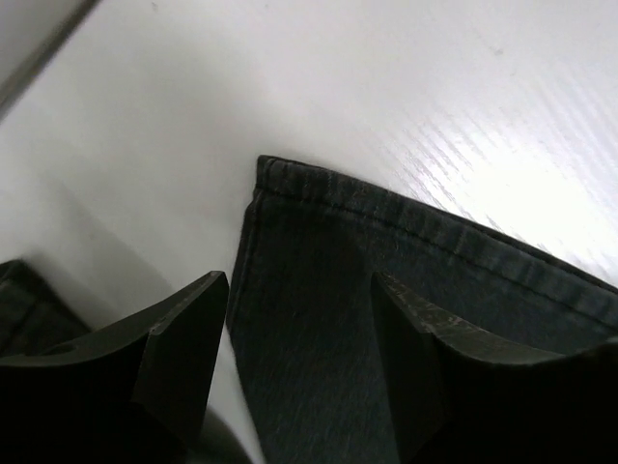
Prompt: Depth-wise, which is further back, point <211, 78> or point <307, 444>?
Response: point <307, 444>

Prompt: distance camera point <383, 229>
Response: 16.6 centimeters

Prompt: Give me the depth of point <424, 286>.
Response: 16.9 centimeters

Prompt: Where along the depth axis is point <358, 41>, counting from the camera?
Response: 15.4 centimeters

Prompt: i need the depth for point <148, 182>
Response: 16.9 centimeters

Prompt: Please determine how far apart point <358, 41> and point <424, 286> are.
Response: 10.8 centimeters

